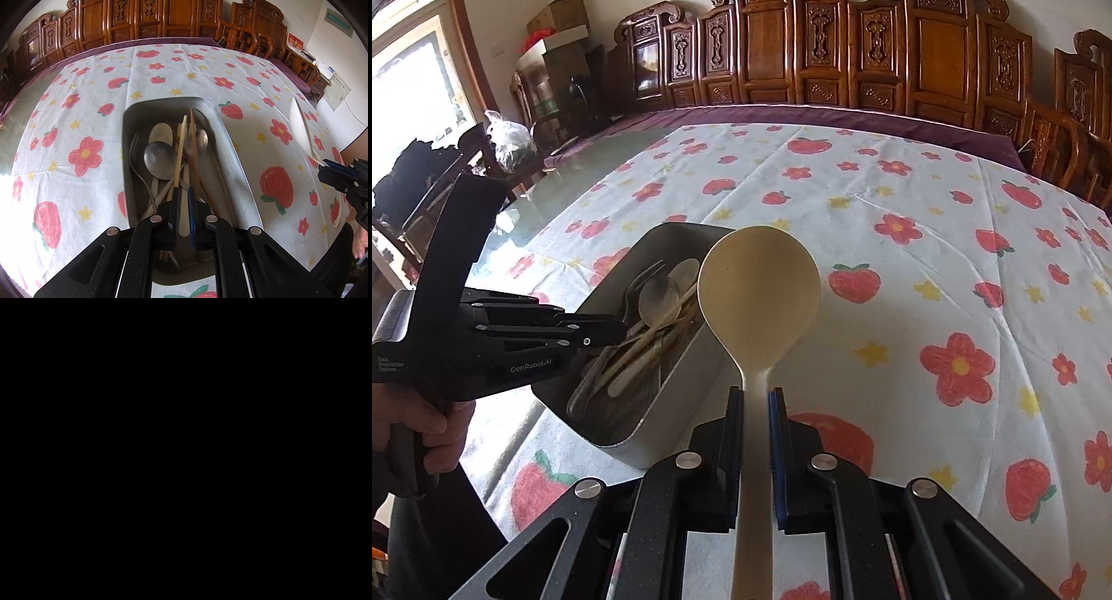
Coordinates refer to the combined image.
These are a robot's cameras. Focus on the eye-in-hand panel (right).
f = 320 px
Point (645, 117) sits 1437 mm from the camera.
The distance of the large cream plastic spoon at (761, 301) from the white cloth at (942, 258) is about 258 mm.
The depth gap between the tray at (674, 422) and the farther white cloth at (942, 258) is 85 mm.
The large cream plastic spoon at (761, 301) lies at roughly 137 mm from the camera.
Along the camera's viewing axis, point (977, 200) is 353 mm out.
